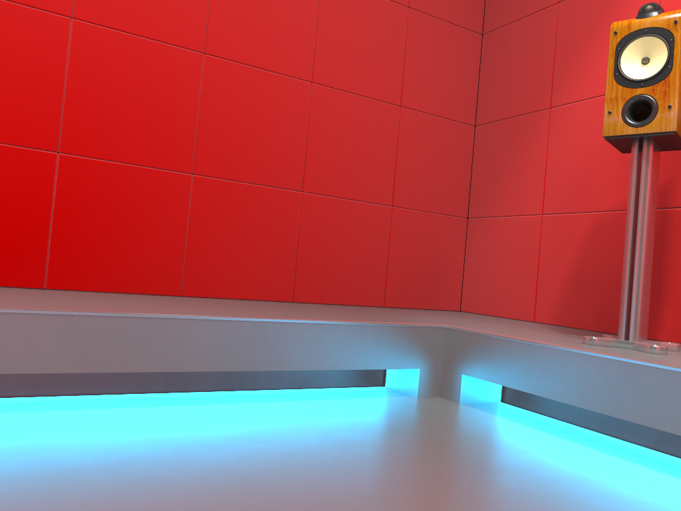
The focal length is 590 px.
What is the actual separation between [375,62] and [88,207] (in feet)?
4.88

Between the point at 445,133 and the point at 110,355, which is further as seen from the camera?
the point at 445,133

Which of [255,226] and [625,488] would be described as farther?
[255,226]

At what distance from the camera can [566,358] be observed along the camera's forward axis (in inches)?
64.1

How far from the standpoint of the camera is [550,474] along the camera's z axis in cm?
130

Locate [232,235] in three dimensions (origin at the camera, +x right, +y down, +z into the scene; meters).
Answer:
(-0.46, -0.09, 2.50)

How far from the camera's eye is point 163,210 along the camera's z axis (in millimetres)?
2349

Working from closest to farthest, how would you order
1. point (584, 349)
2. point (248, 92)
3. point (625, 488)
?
point (625, 488)
point (584, 349)
point (248, 92)

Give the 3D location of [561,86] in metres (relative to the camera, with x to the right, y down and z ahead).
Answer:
(1.02, -0.78, 2.71)

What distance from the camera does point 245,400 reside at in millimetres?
1752

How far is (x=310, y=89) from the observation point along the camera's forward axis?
267 centimetres

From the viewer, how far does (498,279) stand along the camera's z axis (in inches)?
116

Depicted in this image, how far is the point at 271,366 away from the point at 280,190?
3.52ft

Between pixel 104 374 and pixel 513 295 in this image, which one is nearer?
pixel 104 374

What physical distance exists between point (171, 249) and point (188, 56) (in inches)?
30.9

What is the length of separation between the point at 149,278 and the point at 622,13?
2228 mm

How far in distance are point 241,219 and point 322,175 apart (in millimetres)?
444

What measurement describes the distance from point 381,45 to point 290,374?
1711 mm

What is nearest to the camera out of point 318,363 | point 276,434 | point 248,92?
point 276,434

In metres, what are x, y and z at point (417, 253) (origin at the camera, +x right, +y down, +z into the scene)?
(0.39, -0.01, 3.00)

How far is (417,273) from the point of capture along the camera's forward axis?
9.84ft

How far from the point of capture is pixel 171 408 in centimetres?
159

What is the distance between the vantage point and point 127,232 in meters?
2.28
